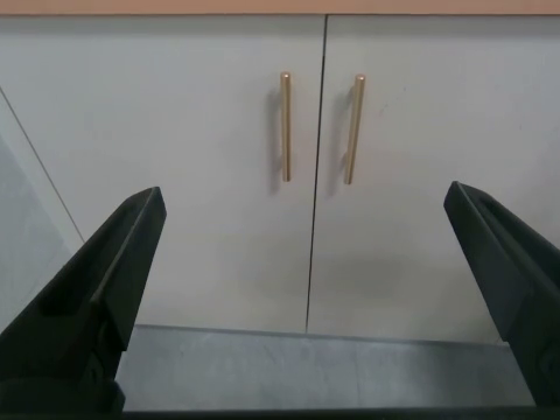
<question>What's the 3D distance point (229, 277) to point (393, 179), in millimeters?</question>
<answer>Estimated: 337 millimeters.</answer>
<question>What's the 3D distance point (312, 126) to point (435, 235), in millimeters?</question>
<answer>Estimated: 273 millimeters.</answer>
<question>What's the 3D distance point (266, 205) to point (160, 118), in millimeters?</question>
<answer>Estimated: 189 millimeters.</answer>
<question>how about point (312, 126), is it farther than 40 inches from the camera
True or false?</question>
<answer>false</answer>
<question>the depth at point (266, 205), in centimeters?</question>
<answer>About 55.3 centimeters from the camera.</answer>
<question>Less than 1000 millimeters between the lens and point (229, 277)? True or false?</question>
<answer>true</answer>
